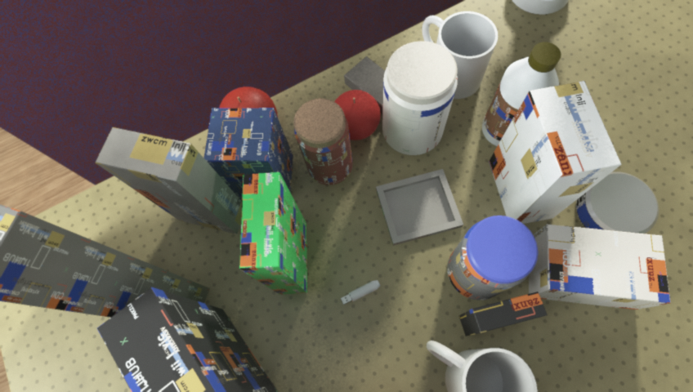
(1) What distance separates the point at (587, 275) from the camera? Reply in plain English.
Solution: From the lens, the point at (587, 275) is about 18.4 inches away.
(2) Q: distance between the box at (600, 267) and the jar at (492, 258)? Reply in plain English.
Solution: The direct distance between the box at (600, 267) and the jar at (492, 258) works out to 5.6 inches.
(3) How far into the scene is the bottle at (518, 86), counting from the camera? Reply in plain English.
Solution: The camera is separated from the bottle at (518, 86) by 19.3 inches.
(4) How far does the jar at (492, 258) lie from the point of view of this shot? Reply in plain English.
Solution: The jar at (492, 258) appears at a camera distance of 16.6 inches.
(5) Guess how far the box at (600, 267) is from the lens. Reply in plain English.
Solution: The z-distance from the camera to the box at (600, 267) is 18.5 inches.
(6) What's the distance between the point at (239, 128) and the bottle at (518, 86)? Reply in plain English.
Solution: The point at (239, 128) and the bottle at (518, 86) are 12.6 inches apart.
(7) Could you check which is nearer to the camera, the tray at (418, 207) or the point at (541, 163)? Reply in plain English.
Solution: Of the tray at (418, 207) and the point at (541, 163), the lower depth value goes to the point at (541, 163).
(8) Could you estimate how far the point at (239, 128) is from the camera? Reply in plain English.
Solution: As far as I can tell, the point at (239, 128) is 19.3 inches from the camera.
